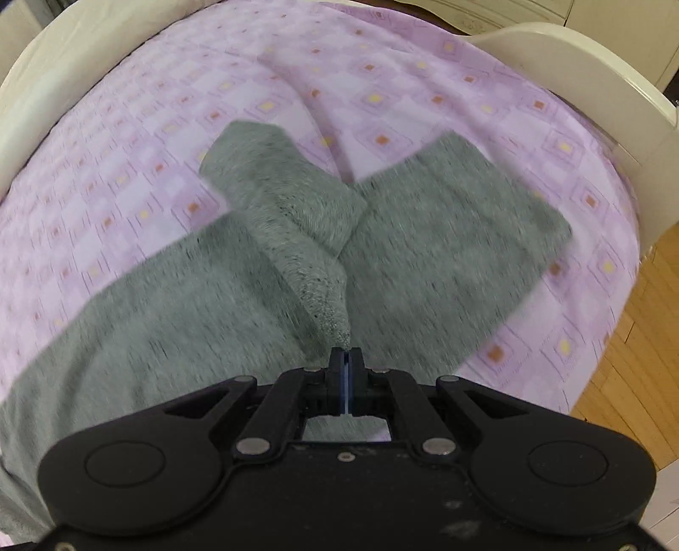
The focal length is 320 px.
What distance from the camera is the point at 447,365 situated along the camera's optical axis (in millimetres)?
183

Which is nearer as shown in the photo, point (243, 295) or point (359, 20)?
point (243, 295)

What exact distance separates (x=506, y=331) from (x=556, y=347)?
4.4 cm

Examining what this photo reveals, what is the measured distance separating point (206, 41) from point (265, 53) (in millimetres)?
173

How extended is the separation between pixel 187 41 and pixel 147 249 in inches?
17.86

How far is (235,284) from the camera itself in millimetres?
210

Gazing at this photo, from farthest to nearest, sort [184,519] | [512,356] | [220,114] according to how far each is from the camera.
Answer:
[220,114] > [512,356] > [184,519]

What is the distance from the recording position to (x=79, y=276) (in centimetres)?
24.0

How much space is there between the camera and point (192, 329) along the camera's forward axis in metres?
0.201

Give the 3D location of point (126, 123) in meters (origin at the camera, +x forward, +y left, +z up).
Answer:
(0.318, 0.308, 0.225)

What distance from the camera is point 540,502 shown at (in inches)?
1.41

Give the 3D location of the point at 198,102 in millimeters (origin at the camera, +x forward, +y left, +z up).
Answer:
(307, 181, 222)

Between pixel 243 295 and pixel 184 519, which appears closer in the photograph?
pixel 184 519

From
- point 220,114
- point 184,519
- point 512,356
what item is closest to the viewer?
point 184,519

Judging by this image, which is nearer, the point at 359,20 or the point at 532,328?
the point at 532,328

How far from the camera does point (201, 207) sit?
0.247 meters

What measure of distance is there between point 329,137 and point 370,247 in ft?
0.399

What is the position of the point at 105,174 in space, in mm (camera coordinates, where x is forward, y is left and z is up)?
(285, 296, 134)

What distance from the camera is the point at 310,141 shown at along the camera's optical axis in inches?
10.27

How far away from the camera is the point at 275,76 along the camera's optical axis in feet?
1.006

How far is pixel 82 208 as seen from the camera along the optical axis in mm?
271

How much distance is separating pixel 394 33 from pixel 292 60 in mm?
141

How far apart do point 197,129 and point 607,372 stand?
1.489ft
